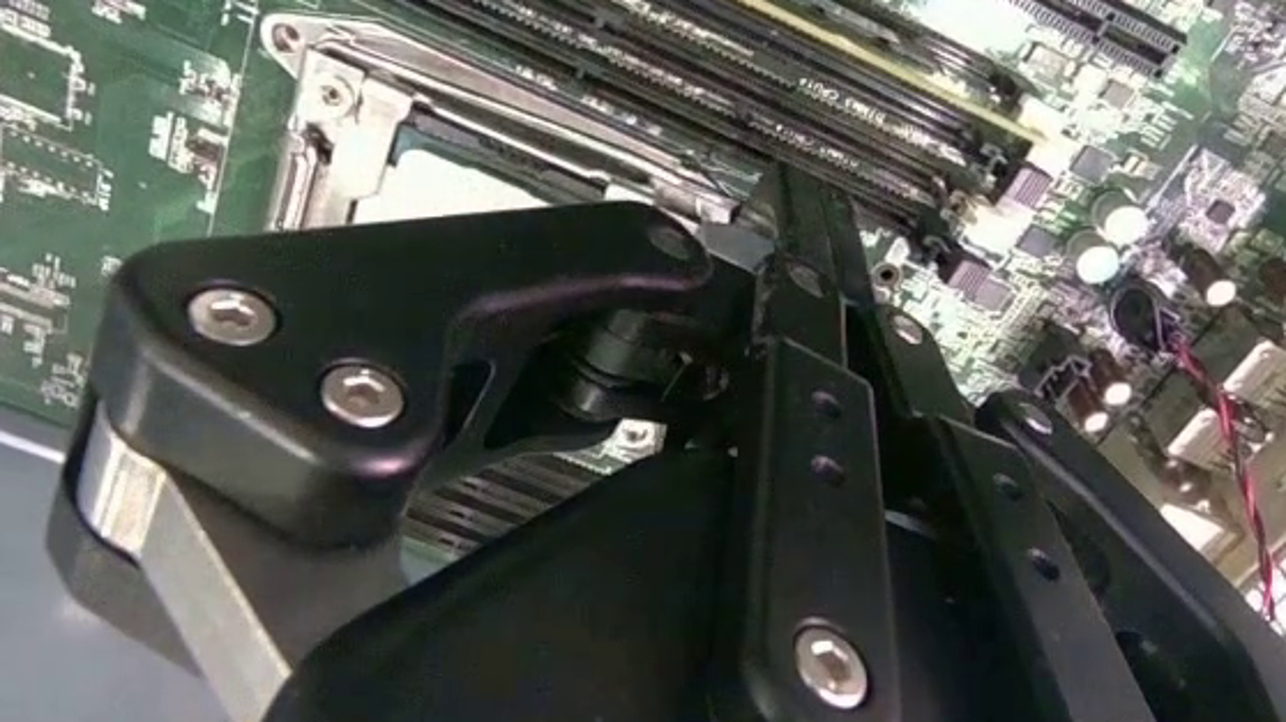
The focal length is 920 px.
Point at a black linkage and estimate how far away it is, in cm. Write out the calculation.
Position in the image: (798, 480)
Edges: (724, 572), (888, 572)
Size in the image = 888 - 724 = 164 px
Real size ≈ 1.3 cm
Depth = focal length * real size / size in the image = 920 * 1.3 / 164 = 7.3 cm
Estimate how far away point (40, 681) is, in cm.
17.8
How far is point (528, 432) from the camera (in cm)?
10.3
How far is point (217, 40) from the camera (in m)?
0.174
